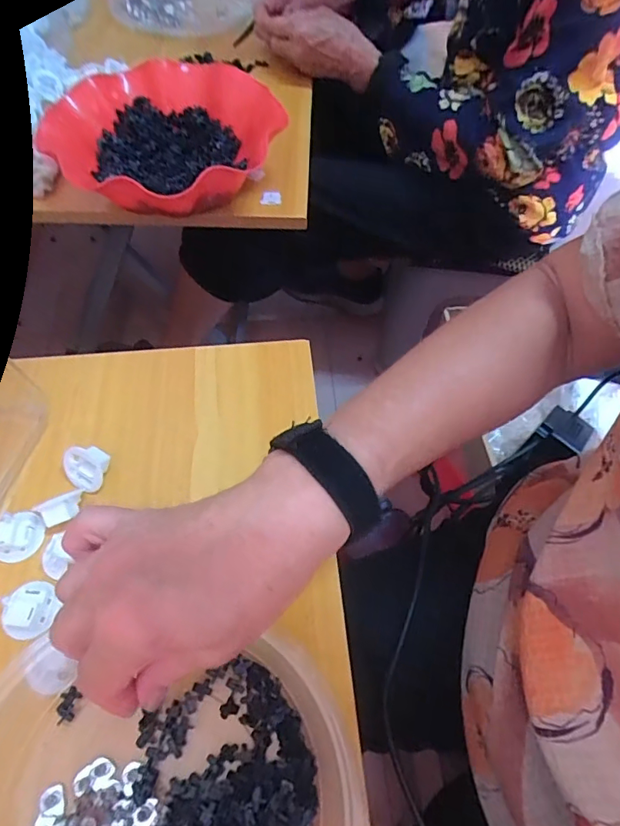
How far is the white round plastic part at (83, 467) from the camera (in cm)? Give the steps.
Opposite edges: (62, 466), (109, 466)
True size ≈ 3.2 cm
Size in pixels = 109 - 62 = 47 px
Focal length ≈ 490 px
Depth = focal length * true size / size in pixels = 490 * 3.2 / 47 = 33.4 cm
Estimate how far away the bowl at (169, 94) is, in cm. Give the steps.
Opposite edges: (44, 113), (286, 127)
True size ≈ 24.9 cm
Size in pixels = sqrt((286 - 44)^2 + (127 - 113)^2) = 242 px
Depth = focal length * true size / size in pixels = 490 * 24.9 / 242 = 50.4 cm
